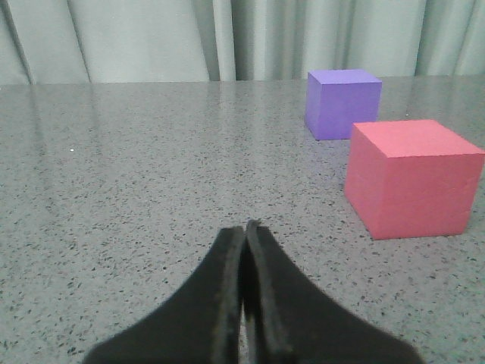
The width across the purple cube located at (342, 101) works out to 3.2 in.
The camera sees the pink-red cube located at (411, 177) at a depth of 8.8 in.
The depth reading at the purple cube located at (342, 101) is 14.6 in.
